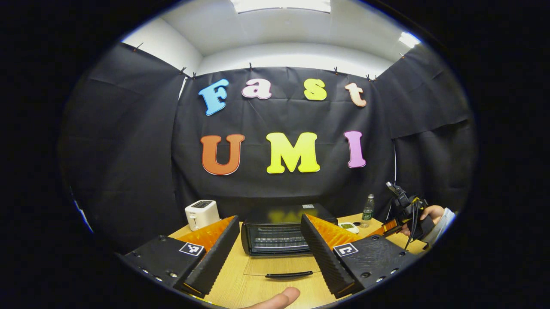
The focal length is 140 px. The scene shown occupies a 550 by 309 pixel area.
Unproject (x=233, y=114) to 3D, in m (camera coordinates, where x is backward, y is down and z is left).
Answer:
(-0.846, -0.323, 0.260)

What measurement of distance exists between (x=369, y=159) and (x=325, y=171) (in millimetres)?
384

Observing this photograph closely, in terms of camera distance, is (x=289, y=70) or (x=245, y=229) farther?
(x=289, y=70)

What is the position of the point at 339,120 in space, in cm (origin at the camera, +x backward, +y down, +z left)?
(-84.2, -29.0, -46.2)

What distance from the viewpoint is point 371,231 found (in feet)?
1.492

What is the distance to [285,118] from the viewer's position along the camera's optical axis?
0.855 meters

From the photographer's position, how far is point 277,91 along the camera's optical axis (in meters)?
0.876

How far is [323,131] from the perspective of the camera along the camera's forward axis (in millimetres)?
856

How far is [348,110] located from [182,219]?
1552mm

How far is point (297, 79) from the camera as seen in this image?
893 millimetres

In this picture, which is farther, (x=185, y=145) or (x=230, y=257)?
(x=185, y=145)

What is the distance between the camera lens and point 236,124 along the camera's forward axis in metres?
0.843

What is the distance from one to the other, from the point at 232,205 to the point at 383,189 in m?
1.100

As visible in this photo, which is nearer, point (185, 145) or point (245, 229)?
point (245, 229)

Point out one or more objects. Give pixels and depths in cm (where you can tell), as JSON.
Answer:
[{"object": "wooden tabletop", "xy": [240, 292]}, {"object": "black electric oven", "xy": [281, 233]}, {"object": "white toaster", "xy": [201, 213], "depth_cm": 51.0}]

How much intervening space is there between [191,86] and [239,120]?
1.989ft

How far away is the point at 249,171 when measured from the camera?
2.664ft

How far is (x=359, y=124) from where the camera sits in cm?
83.2
